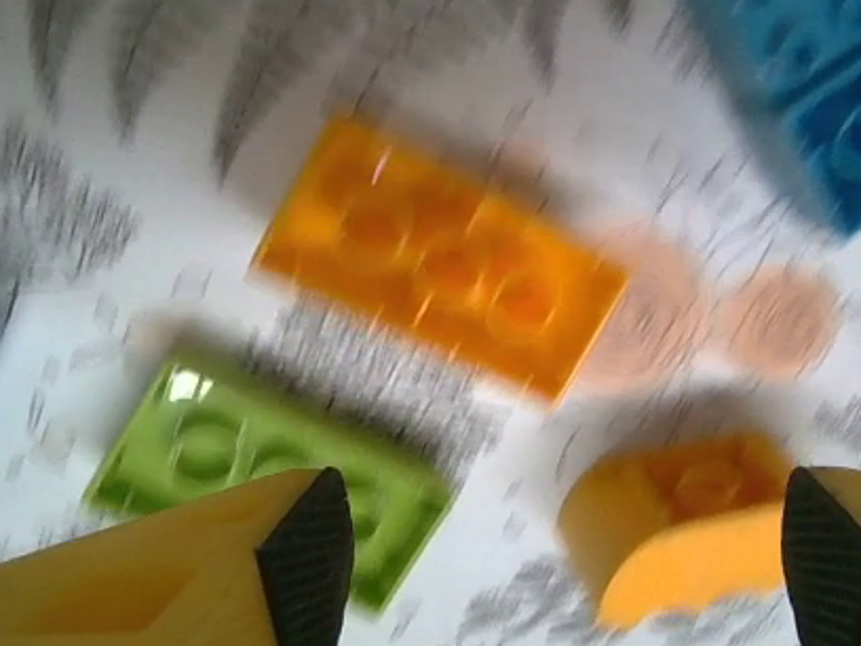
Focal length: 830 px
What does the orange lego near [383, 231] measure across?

Approximately 1.2 inches.

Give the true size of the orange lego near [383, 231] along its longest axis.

Approximately 2.4 inches.

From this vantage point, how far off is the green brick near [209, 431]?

Approximately 6.2 inches.

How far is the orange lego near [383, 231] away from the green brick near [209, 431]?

Approximately 2.1 inches.

